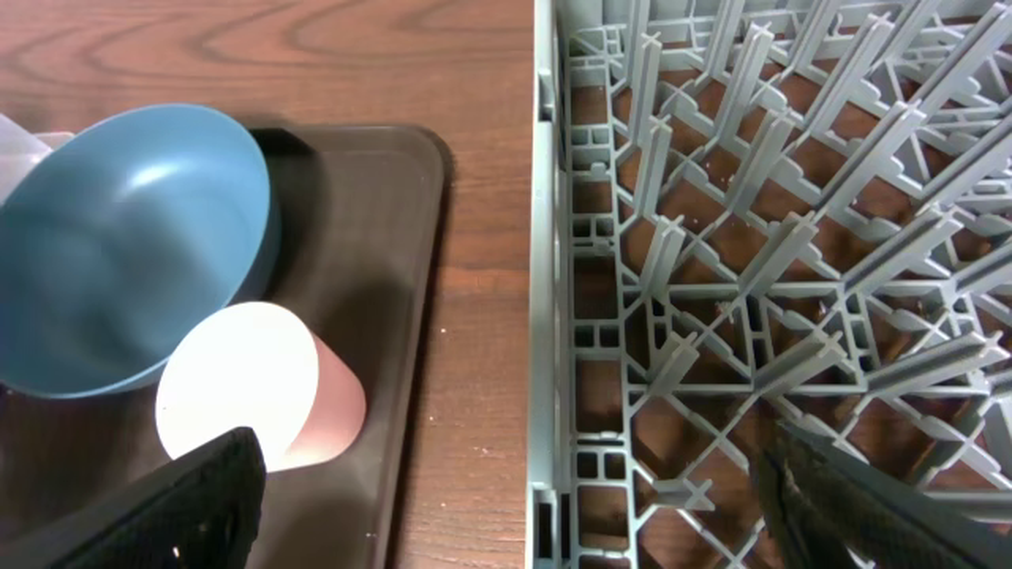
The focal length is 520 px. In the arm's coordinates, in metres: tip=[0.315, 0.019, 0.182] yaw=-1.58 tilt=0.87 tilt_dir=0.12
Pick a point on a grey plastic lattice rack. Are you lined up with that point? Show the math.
Grey plastic lattice rack: pixel (897, 62)
Going straight down, the gripper lands at: (542, 492)
Gap right in the image ≈ 0.227 m
Gap up in the image ≈ 0.255 m
Image right, in the arm's axes = (cos(yaw), sin(yaw)) = (cos(-1.58), sin(-1.58)) = (-0.009, -1.000)
Image up, in the arm's axes = (-sin(yaw), cos(yaw)) = (1.000, -0.009)
Move = gap right · image right + gap up · image up = 0.227 · (-0.009, -1.000) + 0.255 · (1.000, -0.009) = (0.253, -0.229) m
Target = tip + move = (0.315, 0.019) + (0.253, -0.229) = (0.568, -0.210) m
Length of the move = √(0.253² + (-0.229)²) = 0.341 m
Lined up (within 0.02 m)? 0.341 ≥ 0.02, so no
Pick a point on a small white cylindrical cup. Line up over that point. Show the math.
Small white cylindrical cup: pixel (255, 376)
Going straight down, the gripper lands at: (542, 492)
Gap right in the image ≈ -0.125 m
Gap up in the image ≈ 0.047 m
Image right, in the arm's axes = (cos(yaw), sin(yaw)) = (cos(-1.58), sin(-1.58)) = (-0.009, -1.000)
Image up, in the arm's axes = (-sin(yaw), cos(yaw)) = (1.000, -0.009)
Move = gap right · image right + gap up · image up = -0.125 · (-0.009, -1.000) + 0.047 · (1.000, -0.009) = (0.048, 0.125) m
Target = tip + move = (0.315, 0.019) + (0.048, 0.125) = (0.363, 0.144) m
Length of the move = √(0.048² + 0.125²) = 0.134 m
Already lined up (within 0.02 m)? 0.134 ≥ 0.02, so no
